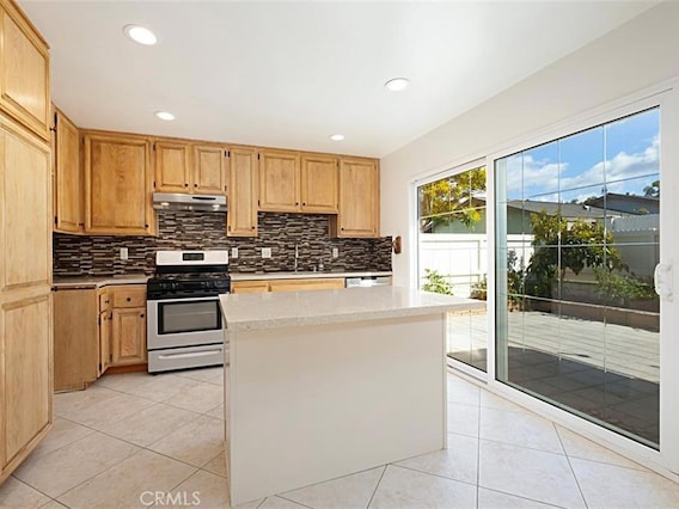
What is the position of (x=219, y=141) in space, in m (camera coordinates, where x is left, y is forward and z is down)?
(1.31, 3.90, -1.24)

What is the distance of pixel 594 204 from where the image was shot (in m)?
2.17

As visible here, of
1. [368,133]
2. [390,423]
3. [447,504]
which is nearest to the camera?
[447,504]

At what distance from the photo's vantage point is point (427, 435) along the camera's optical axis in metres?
1.99

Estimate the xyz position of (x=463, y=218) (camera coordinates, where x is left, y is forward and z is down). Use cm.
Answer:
(-115, 335, -34)

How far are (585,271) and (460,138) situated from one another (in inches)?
60.4

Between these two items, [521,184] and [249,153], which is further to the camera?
[249,153]

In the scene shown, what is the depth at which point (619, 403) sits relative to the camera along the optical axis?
6.83ft

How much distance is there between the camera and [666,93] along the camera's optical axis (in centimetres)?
177

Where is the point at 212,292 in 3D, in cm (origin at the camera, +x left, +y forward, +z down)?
(126, 354, 37)

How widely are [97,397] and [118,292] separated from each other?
3.05ft

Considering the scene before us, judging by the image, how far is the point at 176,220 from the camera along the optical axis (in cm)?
404

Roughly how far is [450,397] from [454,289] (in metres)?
1.07

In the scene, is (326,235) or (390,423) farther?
(326,235)

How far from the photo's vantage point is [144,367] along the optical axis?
3.49 meters

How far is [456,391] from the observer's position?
115 inches

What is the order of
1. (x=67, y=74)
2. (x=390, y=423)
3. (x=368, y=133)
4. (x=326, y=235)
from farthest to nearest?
(x=326, y=235) > (x=368, y=133) > (x=67, y=74) > (x=390, y=423)

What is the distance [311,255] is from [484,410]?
2.73 meters

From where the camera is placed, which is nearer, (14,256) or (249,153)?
(14,256)

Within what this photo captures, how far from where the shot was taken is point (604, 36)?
202 centimetres

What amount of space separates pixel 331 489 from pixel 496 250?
82.8 inches

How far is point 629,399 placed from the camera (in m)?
2.04

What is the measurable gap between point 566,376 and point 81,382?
146 inches
